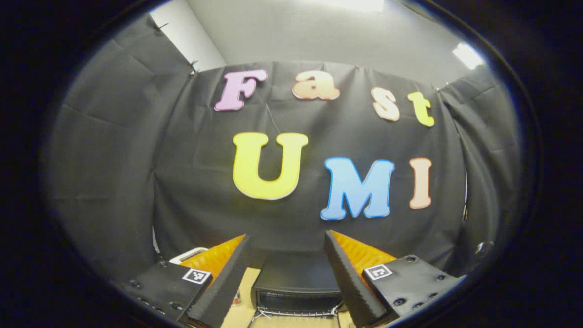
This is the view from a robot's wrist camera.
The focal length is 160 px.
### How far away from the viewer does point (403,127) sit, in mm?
About 714 mm.

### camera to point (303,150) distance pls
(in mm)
Depth: 714 mm.

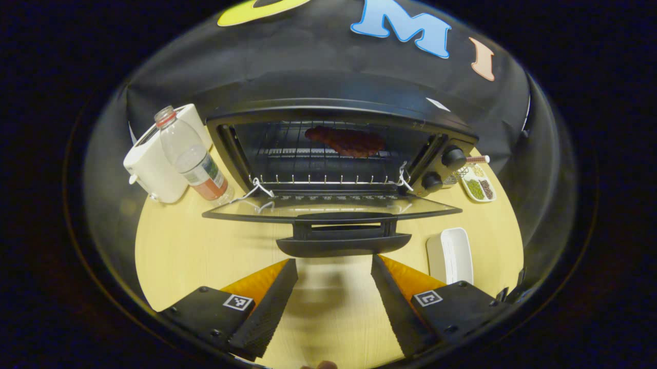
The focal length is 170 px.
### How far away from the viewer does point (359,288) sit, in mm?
About 201 mm.

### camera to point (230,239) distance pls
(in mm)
Depth: 233 mm.

